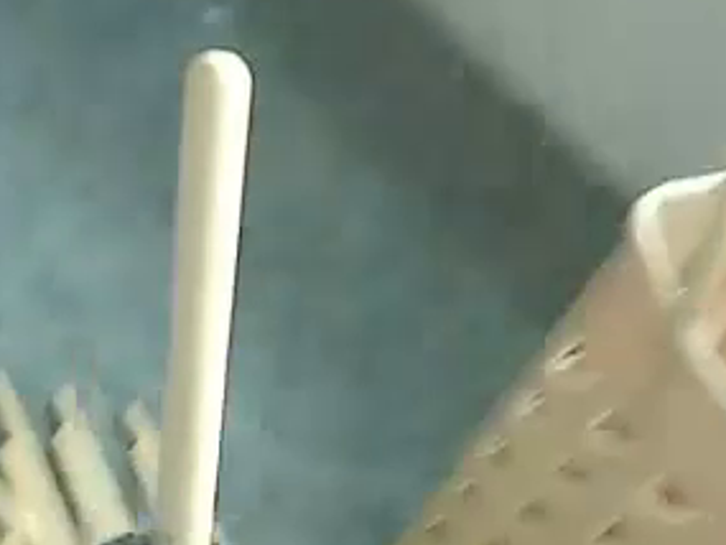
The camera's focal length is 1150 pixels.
**The spot at pixel (x=661, y=464) or the spot at pixel (x=72, y=357), which one's closer? Answer in a sentence.**
Checking the spot at pixel (x=72, y=357) against the spot at pixel (x=661, y=464), the one with less depth is the spot at pixel (x=661, y=464).

**Which is the more distant of the spot at pixel (x=98, y=508) and the spot at pixel (x=360, y=164)? Answer in a sentence.**
Between the spot at pixel (x=98, y=508) and the spot at pixel (x=360, y=164), the greater distance from the camera belongs to the spot at pixel (x=360, y=164).

**Length of the straight line joining the spot at pixel (x=72, y=357) and the spot at pixel (x=378, y=452)? Answer in a sentence.**
As the crow flies, the spot at pixel (x=72, y=357) to the spot at pixel (x=378, y=452) is 0.103 m.

**which is nearer, the spot at pixel (x=676, y=362) or the spot at pixel (x=31, y=156)
Answer in a sentence.**
From the camera's viewpoint, the closer of the spot at pixel (x=676, y=362) and the spot at pixel (x=31, y=156) is the spot at pixel (x=676, y=362).

**Estimate depth: the spot at pixel (x=378, y=452). Answer in a sentence.**
The range from the camera to the spot at pixel (x=378, y=452) is 0.371 m.

**What's the distance between the spot at pixel (x=98, y=508) and the spot at pixel (x=661, y=464)? Answer in a sentence.**
The segment joining the spot at pixel (x=98, y=508) and the spot at pixel (x=661, y=464) has a length of 0.158 m.

